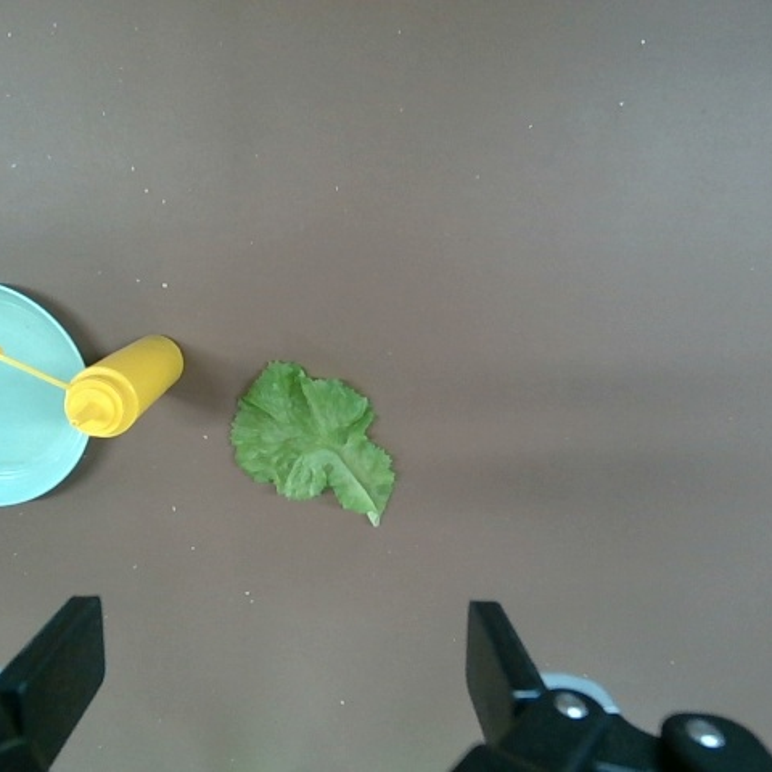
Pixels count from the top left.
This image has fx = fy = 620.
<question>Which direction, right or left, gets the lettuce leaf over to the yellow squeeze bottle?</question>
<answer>left</answer>
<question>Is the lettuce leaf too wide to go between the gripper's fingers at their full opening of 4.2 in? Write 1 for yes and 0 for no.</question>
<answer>1</answer>
